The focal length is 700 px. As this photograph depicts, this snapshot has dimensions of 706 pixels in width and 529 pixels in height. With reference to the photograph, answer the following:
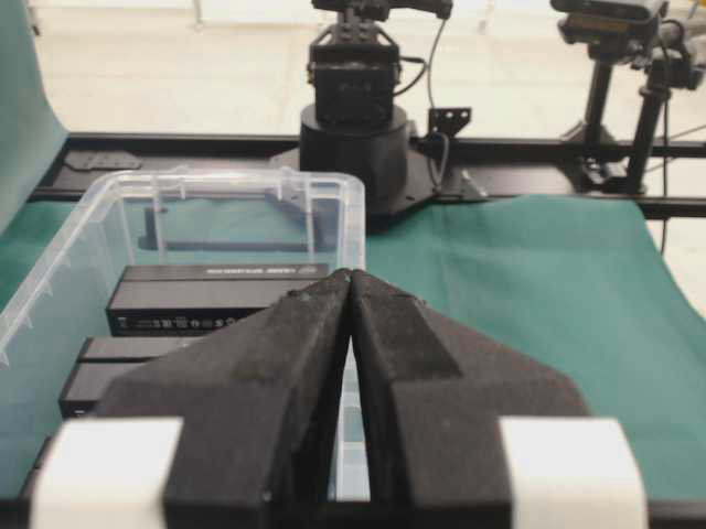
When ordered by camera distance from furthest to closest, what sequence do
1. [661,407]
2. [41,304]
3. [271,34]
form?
[271,34] > [661,407] > [41,304]

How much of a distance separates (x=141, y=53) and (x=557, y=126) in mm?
1584

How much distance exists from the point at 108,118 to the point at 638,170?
1681 mm

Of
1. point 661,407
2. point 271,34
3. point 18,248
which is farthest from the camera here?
point 271,34

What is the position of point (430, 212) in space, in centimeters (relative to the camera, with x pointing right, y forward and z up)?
(8.9, 69.3, 4.7)

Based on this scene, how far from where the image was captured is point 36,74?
757 mm

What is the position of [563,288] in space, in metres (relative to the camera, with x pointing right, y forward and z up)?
(0.193, 0.607, -0.024)

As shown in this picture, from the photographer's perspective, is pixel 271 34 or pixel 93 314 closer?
pixel 93 314

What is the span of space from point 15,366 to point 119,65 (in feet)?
8.002

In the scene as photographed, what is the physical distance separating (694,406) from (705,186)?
443 mm

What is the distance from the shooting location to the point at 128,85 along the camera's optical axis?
2.373m

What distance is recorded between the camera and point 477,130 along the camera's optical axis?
2241mm

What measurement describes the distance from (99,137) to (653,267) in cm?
60.7

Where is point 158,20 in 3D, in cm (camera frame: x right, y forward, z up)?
(-82.0, 315.1, 108.0)

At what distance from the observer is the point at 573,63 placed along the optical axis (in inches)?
118.60

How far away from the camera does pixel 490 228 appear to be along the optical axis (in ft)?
2.191

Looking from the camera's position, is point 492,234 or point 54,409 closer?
point 54,409

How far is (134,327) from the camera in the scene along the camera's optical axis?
0.428 m

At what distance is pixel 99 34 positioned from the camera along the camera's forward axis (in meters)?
2.927

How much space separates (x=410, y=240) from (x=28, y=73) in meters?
0.439

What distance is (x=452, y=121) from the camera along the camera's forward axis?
0.792m

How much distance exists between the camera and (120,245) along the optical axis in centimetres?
47.6

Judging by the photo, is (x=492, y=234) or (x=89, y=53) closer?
(x=492, y=234)
